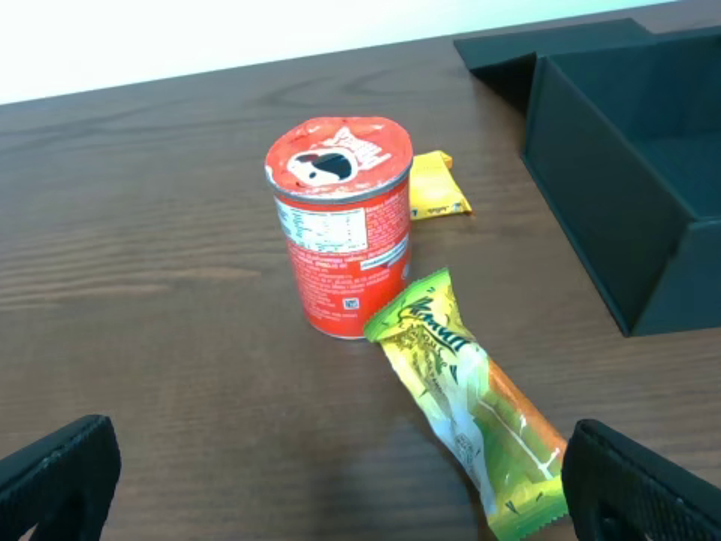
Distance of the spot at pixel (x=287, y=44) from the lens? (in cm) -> 57.7 cm
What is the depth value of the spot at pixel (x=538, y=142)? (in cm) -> 35.6 cm
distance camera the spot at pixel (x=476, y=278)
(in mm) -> 304 mm
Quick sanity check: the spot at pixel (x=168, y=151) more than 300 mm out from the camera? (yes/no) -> Yes
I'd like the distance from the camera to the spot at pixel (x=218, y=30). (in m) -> 0.555 m
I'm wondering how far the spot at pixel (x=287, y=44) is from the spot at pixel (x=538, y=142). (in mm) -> 355 mm
